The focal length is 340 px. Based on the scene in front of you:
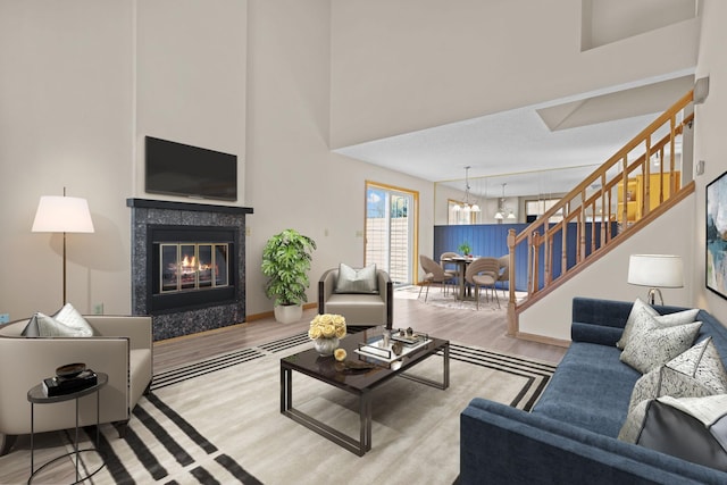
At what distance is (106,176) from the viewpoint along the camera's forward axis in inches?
145

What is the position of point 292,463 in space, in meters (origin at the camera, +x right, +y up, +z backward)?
(-0.38, -1.20, -1.87)

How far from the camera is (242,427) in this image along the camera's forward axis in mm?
2201

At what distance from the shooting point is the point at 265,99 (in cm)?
521

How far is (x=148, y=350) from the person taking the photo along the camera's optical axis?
8.39 feet

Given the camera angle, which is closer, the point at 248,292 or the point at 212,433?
the point at 212,433

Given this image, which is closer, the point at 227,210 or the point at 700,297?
the point at 700,297

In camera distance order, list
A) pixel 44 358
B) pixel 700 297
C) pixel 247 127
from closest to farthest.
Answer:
pixel 44 358 < pixel 700 297 < pixel 247 127

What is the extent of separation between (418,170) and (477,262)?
282cm

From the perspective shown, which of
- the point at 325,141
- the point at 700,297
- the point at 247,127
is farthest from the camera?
the point at 325,141

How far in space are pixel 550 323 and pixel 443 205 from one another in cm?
597

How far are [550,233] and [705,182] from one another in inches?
58.5

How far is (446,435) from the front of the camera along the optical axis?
2121 millimetres

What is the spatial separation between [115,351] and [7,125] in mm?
2671

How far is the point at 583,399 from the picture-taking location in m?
1.73

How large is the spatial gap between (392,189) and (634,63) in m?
4.86

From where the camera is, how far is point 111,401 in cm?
202

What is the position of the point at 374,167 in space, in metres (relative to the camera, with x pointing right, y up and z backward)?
(0.23, 1.58, -7.27)

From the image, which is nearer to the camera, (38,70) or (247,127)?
(38,70)

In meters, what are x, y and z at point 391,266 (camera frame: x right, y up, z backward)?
(0.67, -0.57, -8.24)

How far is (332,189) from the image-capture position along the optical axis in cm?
630

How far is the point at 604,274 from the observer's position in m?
3.66

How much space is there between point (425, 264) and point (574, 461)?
19.3ft
